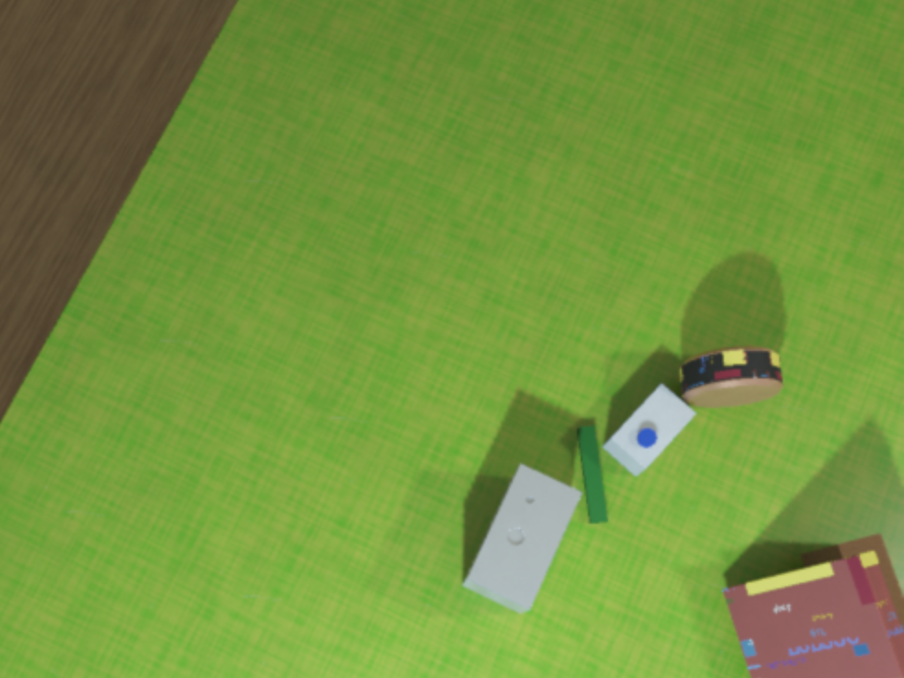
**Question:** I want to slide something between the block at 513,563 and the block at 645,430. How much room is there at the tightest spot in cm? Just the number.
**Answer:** 6

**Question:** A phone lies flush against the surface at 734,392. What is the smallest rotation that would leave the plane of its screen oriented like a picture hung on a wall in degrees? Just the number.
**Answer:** 1

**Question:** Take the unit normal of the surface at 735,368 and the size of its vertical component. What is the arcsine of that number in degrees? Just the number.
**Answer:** 78

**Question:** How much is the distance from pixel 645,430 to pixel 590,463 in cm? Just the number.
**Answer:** 6

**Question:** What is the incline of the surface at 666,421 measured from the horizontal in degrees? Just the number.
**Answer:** 1

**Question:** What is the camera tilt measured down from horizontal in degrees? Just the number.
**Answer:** 72

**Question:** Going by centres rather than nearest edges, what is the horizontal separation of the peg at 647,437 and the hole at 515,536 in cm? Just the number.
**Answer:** 15

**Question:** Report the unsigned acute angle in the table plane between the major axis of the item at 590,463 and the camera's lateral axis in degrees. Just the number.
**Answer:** 84

